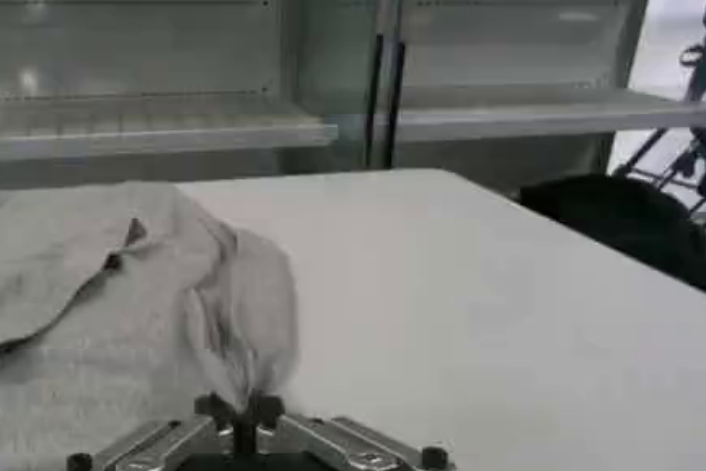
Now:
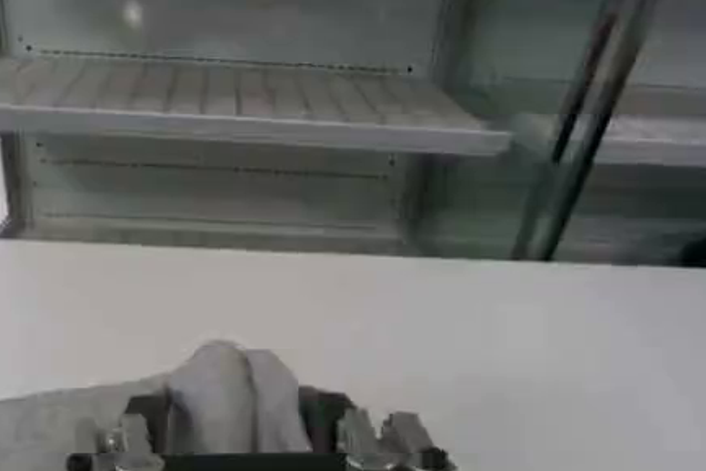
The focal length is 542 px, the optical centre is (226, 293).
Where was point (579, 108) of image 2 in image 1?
[375, 100]
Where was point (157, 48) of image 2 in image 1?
[47, 91]
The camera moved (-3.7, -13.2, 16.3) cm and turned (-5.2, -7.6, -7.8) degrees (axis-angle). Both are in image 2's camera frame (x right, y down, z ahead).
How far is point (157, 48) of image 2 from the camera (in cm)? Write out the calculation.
Match in image 1: (47, 91)
Lens distortion: small
Without the rotation = (47, 91) rotated by (5.2, 7.6, 7.8) degrees = (150, 22)
Parallax in y = 22 - 48 = -26 px
Pixels from centre = 22 - 293 = -271 px
Depth = (focal length * move down - pixels from centre * move ahead) / parallax = (542 * (-13.2) - (-271) * 16.3) / (-26) = (-7154.4 - (-4417.3)) / (-26) = -2737.1 / (-26) = 105.3 cm
